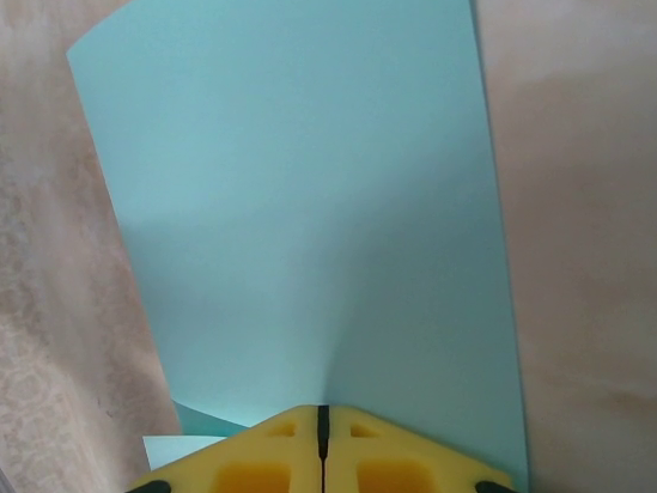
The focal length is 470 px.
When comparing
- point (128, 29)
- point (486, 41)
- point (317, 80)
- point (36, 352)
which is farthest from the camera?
point (36, 352)

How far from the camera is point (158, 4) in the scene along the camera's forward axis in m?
0.107

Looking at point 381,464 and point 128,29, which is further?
point 128,29

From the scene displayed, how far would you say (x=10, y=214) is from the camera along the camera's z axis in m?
0.235

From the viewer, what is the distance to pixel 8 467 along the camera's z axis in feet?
1.355

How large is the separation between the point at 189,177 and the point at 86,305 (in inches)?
3.98

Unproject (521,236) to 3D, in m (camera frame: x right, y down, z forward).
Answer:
(0.025, -0.001, 0.062)

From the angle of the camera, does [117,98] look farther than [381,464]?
Yes

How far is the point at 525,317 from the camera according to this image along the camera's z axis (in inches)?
2.50

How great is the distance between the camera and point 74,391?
219 millimetres

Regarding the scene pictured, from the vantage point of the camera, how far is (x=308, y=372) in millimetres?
98

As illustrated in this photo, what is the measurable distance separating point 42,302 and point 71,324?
3.8 cm

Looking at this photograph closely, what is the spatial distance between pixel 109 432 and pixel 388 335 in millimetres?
166

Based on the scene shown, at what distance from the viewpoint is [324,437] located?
7.6 cm

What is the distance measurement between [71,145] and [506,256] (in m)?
0.153

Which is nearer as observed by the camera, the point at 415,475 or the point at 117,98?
the point at 415,475

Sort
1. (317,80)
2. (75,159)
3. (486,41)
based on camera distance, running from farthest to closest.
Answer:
(75,159) → (317,80) → (486,41)

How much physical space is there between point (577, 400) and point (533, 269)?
0.018m

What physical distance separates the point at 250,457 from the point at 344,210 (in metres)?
0.042

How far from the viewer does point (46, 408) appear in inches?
10.48

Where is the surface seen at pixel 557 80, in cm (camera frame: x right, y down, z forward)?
(2.7, -1.9, 5.5)

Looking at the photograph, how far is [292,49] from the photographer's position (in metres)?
0.082

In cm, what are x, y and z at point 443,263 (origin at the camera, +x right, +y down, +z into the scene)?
(1.7, 0.3, 7.0)
